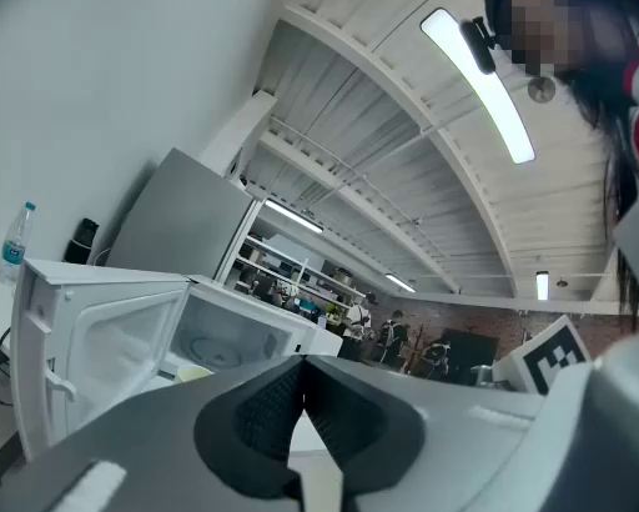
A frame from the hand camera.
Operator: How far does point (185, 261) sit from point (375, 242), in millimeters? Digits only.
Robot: 3242
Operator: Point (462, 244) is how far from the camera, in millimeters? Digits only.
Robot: 2500
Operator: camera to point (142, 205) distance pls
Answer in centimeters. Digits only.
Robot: 59.5
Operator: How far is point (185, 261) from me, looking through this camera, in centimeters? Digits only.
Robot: 72.0
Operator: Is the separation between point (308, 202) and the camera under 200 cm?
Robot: no
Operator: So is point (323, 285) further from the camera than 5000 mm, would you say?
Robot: no
